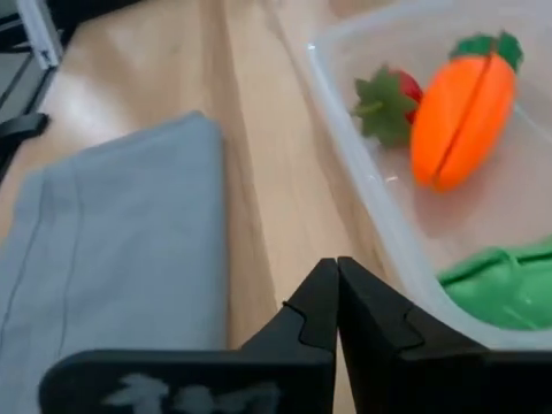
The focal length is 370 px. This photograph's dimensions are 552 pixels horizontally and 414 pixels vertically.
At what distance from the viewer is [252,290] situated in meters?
0.161

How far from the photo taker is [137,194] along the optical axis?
0.203 m

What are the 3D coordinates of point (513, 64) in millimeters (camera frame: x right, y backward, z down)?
(108, -163, -65)

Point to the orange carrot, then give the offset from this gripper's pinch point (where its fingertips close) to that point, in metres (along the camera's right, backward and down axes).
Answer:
(467, 109), offset (0.061, -0.041, -0.059)

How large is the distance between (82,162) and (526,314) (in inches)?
9.11

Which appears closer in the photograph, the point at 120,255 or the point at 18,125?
the point at 120,255

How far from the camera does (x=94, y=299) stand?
16.7 centimetres

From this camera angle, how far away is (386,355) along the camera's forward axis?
60 mm

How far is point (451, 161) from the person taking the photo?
14.5 centimetres

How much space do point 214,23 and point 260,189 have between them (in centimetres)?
22.9

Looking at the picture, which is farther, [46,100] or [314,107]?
[46,100]

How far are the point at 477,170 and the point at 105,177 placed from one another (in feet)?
0.638

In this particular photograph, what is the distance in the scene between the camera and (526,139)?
169mm

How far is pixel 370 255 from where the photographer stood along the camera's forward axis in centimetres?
15.4

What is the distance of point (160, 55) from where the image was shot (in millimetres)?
339

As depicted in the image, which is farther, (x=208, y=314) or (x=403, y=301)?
(x=208, y=314)

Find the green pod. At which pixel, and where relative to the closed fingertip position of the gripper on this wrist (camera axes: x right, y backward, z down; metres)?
(551, 276), offset (0.063, 0.004, 0.002)

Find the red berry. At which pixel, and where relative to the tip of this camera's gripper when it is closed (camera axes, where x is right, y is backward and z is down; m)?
(390, 98), offset (0.037, -0.067, -0.070)

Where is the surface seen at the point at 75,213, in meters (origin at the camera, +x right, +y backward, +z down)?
(-0.106, -0.204, 0.003)

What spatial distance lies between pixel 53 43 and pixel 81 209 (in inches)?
11.11
